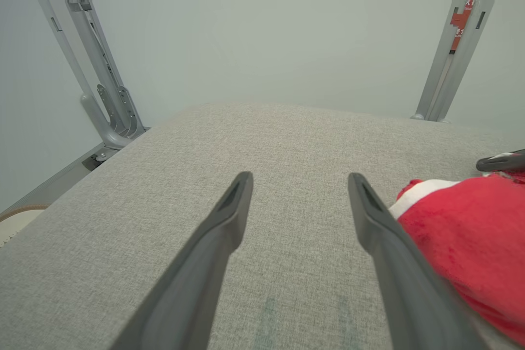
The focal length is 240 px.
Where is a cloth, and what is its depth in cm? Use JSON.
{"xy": [505, 232], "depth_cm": 13.5}
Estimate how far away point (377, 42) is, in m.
0.590
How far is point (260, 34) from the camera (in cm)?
64.4
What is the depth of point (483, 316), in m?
0.143
